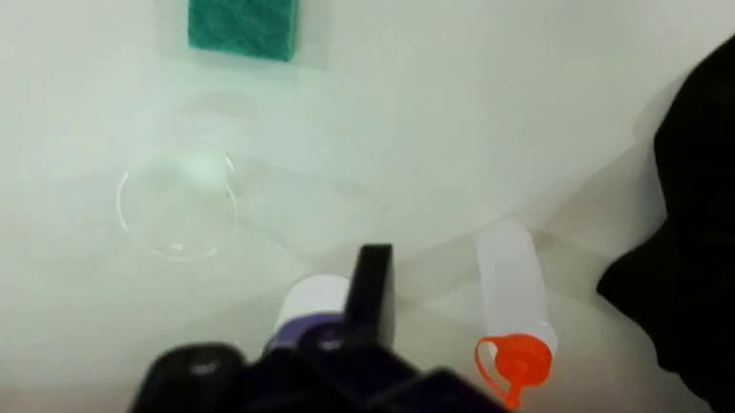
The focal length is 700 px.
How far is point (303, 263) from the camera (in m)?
0.669
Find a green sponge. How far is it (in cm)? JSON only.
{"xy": [242, 17], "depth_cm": 55.9}
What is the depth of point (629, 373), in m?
0.737
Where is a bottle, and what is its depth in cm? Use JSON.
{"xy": [510, 278], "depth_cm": 56.7}
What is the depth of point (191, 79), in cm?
59.7
